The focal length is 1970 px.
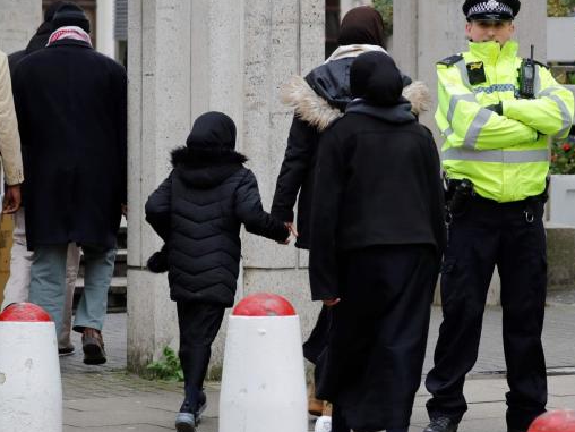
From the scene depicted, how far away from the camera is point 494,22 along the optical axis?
952 cm

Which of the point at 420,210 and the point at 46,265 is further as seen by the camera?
the point at 46,265

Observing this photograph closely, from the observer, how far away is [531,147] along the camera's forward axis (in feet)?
31.1

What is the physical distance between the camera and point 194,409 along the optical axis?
377 inches

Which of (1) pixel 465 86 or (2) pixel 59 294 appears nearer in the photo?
(1) pixel 465 86

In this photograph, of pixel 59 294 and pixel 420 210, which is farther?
pixel 59 294

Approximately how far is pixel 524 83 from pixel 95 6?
4250 cm

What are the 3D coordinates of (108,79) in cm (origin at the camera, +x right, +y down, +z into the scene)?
(-111, -84, 1222)

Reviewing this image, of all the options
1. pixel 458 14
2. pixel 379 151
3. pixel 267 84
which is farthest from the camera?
pixel 458 14

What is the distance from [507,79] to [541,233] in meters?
0.77

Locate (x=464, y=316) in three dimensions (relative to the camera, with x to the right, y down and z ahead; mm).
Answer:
(862, 491, 9548)

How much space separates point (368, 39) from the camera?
9553 mm

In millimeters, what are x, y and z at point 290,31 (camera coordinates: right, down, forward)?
(16, -1078, 11483)

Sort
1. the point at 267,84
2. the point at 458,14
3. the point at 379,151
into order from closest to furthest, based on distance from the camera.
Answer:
the point at 379,151, the point at 267,84, the point at 458,14

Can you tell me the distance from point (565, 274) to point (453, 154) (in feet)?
26.6

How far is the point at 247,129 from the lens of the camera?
1146 centimetres

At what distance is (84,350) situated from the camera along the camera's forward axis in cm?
1241

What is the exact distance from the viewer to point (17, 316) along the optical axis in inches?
353

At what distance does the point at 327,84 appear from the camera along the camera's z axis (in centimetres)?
943

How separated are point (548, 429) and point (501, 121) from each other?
3162 millimetres

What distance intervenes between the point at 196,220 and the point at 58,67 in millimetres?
2759

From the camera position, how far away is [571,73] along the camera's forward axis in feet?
71.1

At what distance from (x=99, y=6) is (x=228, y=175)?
4136cm
